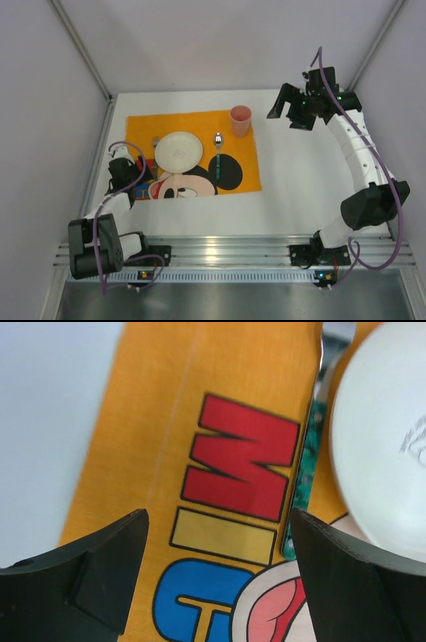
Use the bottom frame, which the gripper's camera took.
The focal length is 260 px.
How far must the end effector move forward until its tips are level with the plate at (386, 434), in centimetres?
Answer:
7.6 cm
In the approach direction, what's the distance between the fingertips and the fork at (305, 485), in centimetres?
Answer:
3.9 cm
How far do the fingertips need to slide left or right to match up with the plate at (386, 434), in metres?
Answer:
Right 0.130 m
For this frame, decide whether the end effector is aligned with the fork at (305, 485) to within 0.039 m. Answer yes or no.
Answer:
No
